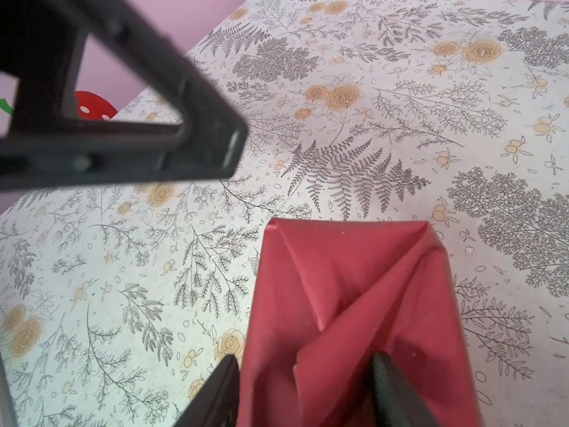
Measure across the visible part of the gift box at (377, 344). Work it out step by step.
Real span ~ 7.8 cm
Edges: (246, 344), (465, 344)
Span in pixels = 465 - 246 = 219 px
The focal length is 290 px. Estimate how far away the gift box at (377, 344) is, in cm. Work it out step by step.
Depth = focal length * real span / span in pixels = 290 * 7.8 / 219 = 10.3 cm
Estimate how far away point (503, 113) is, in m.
0.29
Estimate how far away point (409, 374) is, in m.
0.10
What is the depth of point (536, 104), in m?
0.29
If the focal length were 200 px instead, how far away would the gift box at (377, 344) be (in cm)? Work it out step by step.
Depth = focal length * real span / span in pixels = 200 * 7.8 / 219 = 7.1 cm
